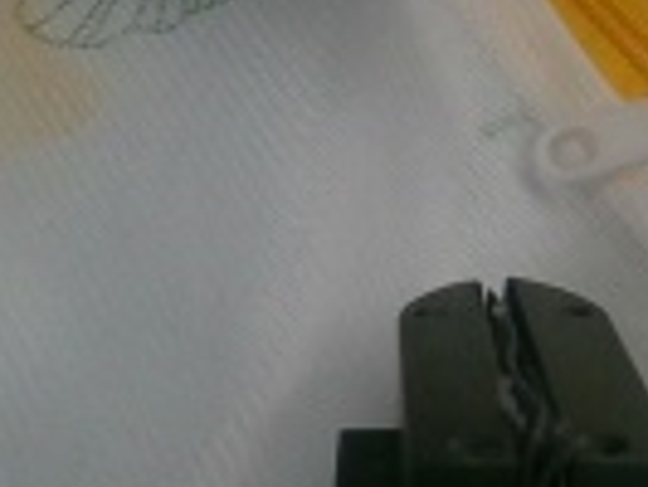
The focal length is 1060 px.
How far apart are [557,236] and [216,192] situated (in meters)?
0.040

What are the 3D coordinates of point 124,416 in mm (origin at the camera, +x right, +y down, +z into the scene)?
(-22, 20, 121)

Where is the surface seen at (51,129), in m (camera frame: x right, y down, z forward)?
(-0.033, -0.014, 0.134)

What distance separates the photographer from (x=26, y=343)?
0.125 meters

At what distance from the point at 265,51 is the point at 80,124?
24 millimetres

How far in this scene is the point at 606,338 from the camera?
85 millimetres

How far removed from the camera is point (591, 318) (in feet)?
0.293

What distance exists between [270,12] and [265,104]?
0.013 metres

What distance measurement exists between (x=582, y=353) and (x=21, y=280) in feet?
0.237

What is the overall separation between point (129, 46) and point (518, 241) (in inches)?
2.19

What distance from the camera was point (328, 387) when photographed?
10.8cm

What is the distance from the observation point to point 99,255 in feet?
0.418

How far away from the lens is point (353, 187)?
12.5 cm

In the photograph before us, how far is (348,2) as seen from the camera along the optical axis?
0.134 meters

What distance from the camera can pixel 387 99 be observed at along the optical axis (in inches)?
5.04

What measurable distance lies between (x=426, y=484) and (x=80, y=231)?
7.1 centimetres

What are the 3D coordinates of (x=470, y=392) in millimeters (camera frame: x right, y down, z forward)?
(11, 11, 79)

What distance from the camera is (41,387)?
123 millimetres
